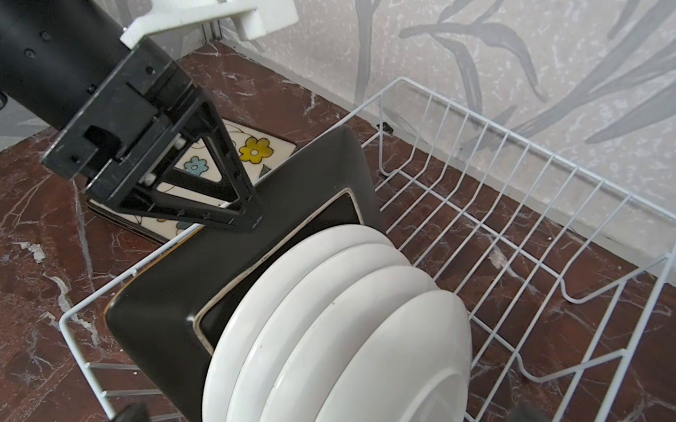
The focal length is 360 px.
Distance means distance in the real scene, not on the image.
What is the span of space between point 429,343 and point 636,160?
385mm

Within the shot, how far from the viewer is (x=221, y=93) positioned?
64.7 cm

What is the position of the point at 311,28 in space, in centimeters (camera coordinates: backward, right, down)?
(-63.1, -4.9, -29.9)

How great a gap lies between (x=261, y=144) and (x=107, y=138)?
379mm

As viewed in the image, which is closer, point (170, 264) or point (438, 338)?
point (170, 264)

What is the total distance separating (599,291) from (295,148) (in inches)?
16.38

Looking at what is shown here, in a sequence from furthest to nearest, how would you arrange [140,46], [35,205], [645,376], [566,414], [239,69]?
[239,69], [35,205], [645,376], [566,414], [140,46]

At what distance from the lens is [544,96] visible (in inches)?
18.17

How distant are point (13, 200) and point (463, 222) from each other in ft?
2.043

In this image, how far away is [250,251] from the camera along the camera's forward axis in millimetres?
221

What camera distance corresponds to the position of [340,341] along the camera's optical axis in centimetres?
20.1

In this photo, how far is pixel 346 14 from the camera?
22.54 inches

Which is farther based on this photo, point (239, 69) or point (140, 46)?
point (239, 69)

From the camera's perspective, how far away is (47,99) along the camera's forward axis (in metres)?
0.153

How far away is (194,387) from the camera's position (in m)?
0.218

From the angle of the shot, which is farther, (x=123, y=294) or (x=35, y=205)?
(x=35, y=205)

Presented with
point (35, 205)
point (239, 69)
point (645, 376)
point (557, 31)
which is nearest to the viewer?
point (645, 376)

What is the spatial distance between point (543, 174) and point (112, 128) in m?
0.521

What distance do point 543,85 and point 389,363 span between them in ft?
1.321

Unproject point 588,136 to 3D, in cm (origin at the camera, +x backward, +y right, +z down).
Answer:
(-45.6, 30.5, -8.5)

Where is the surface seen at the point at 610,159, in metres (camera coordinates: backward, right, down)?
(-0.454, 0.330, -0.059)

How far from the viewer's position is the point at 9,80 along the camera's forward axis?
0.147 m

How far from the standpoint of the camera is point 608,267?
45.4cm
